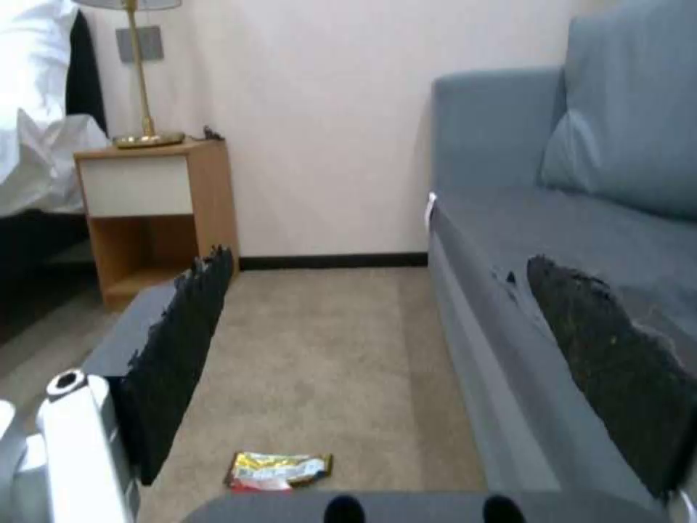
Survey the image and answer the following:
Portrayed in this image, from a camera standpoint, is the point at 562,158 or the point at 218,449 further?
the point at 562,158

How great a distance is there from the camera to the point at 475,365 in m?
0.649

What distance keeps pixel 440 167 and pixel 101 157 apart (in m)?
1.147

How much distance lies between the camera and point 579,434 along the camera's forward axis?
327mm

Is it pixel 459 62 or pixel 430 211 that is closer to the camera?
pixel 430 211

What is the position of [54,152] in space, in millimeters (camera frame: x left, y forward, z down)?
(980, 1168, -269)

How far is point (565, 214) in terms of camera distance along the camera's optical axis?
843mm

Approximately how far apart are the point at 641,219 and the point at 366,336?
72.0 cm

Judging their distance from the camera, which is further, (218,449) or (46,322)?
(46,322)

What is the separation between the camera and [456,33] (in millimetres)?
1316

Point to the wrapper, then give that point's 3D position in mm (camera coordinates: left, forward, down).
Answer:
(278, 471), at (144, 708, 317)

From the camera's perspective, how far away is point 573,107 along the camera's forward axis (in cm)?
111.0

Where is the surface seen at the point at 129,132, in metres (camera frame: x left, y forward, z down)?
(0.925, 1.475, -0.404)

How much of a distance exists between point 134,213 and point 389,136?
37.32 inches

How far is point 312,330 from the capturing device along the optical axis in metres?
1.152

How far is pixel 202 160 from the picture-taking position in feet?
4.092

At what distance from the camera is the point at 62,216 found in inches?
48.07

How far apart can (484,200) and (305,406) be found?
2.177 ft
